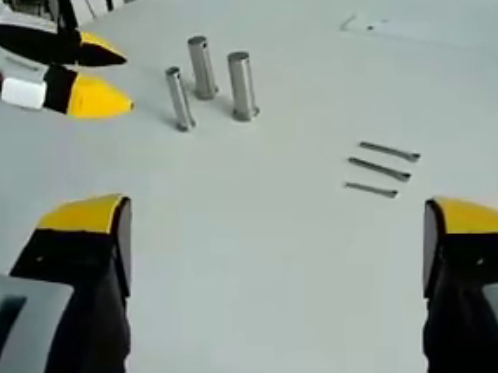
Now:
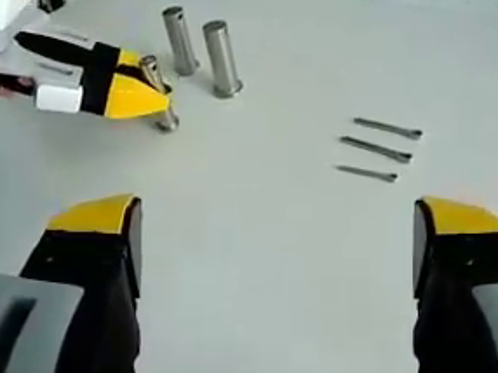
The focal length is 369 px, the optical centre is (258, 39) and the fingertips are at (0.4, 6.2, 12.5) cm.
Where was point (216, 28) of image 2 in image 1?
[239, 59]
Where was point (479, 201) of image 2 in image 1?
[487, 203]
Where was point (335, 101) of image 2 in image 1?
[340, 126]
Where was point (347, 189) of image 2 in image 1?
[352, 205]
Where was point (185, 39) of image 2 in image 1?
[207, 66]
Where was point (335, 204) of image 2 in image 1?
[340, 220]
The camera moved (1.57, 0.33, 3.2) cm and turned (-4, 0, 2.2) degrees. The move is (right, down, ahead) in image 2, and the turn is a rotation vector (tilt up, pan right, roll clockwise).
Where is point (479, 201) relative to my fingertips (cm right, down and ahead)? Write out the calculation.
In image 1: (487, 203)
Lens distortion: too large to triangulate
Depth by eye ≈ 18.2 cm
Right of the camera ≈ 13.7 cm
Down from the camera ≈ 10.0 cm
From the fingertips = (right, down, depth) - fingertips = (13.7, 10.0, 18.2) - (0.4, 6.2, 12.5) = (13.3, 3.8, 5.7) cm
Between the fingers? no
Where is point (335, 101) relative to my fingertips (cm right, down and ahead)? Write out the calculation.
In image 1: (340, 126)
Lens distortion: small
Corrected for the turn = (340, 126) rotated by (4, 0, -2.2) degrees = (342, 96)
Shift in x = 342 - 335 = 7 px, too small to triangulate
Depth by eye ≈ 29.0 cm
Right of the camera ≈ 6.2 cm
Down from the camera ≈ 5.1 cm
From the fingertips = (right, down, depth) - fingertips = (6.2, 5.1, 29.0) - (0.4, 6.2, 12.5) = (5.8, -1.1, 16.5) cm
Between the fingers? no
